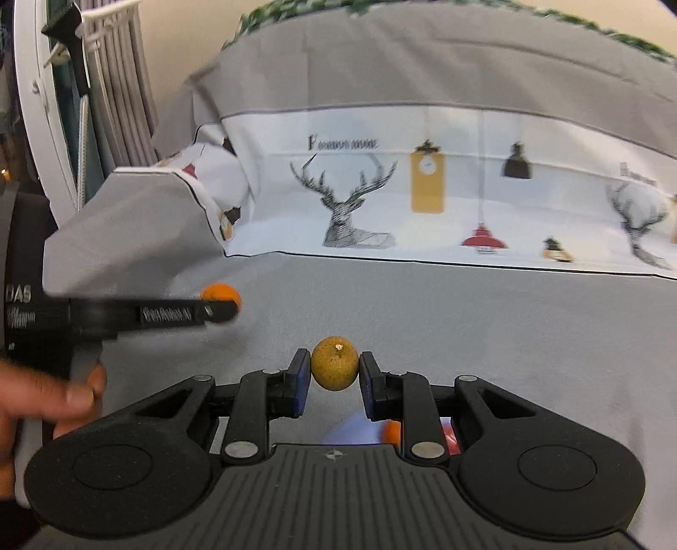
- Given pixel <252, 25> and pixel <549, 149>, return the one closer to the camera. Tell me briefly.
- Closer: pixel <549, 149>
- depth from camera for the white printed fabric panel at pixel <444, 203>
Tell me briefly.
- That's 0.528 metres.
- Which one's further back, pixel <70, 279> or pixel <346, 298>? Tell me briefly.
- Looks like pixel <346, 298>.
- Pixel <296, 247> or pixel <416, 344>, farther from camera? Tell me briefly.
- Pixel <296, 247> is further.
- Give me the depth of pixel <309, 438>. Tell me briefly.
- I'd estimate 0.273 metres.
